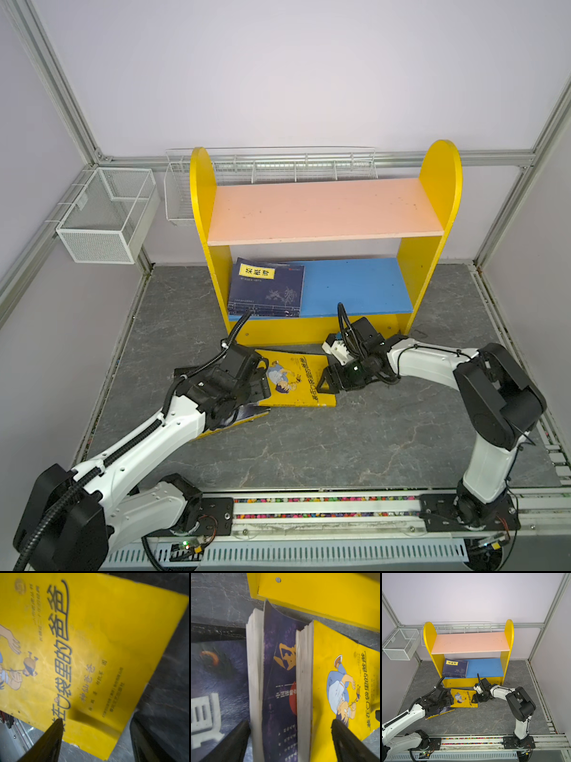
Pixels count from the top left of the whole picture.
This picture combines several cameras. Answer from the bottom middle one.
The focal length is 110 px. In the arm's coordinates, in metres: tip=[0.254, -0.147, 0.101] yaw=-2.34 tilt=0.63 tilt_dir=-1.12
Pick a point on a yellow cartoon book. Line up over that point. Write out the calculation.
Yellow cartoon book: pixel (339, 674)
Where the gripper would land: (286, 726)
Offset right in the picture: about 0.071 m
Offset up in the picture: about 0.046 m
Picture right, in the arm's axes = (cos(yaw), sin(yaw)) = (cos(-2.34), sin(-2.34)) = (-0.696, -0.718)
Picture up, in the arm's axes = (-sin(yaw), cos(yaw)) = (0.718, -0.696)
Move = offset right * picture right + offset up * picture up = 0.071 * (-0.696, -0.718) + 0.046 * (0.718, -0.696) = (-0.016, -0.083) m
Goal = tip + move = (0.254, -0.147) + (-0.016, -0.083) = (0.238, -0.230) m
Length of the move = sqrt((-0.016)^2 + (-0.083)^2) = 0.085 m
Lined up before moving (within 0.02 m)? 0.085 >= 0.02, so no
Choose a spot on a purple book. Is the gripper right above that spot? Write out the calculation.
Purple book: pixel (279, 687)
Where the gripper would land: (286, 726)
Offset right in the picture: about -0.008 m
Offset up in the picture: about 0.033 m
Picture right, in the arm's axes = (cos(yaw), sin(yaw)) = (cos(-2.34), sin(-2.34)) = (-0.696, -0.718)
Picture up, in the arm's axes = (-sin(yaw), cos(yaw)) = (0.718, -0.696)
Move = offset right * picture right + offset up * picture up = -0.008 * (-0.696, -0.718) + 0.033 * (0.718, -0.696) = (0.029, -0.017) m
Goal = tip + move = (0.254, -0.147) + (0.029, -0.017) = (0.283, -0.164) m
Length of the move = sqrt(0.029^2 + (-0.017)^2) = 0.034 m
Lined up (within 0.02 m)? 0.034 >= 0.02, so no
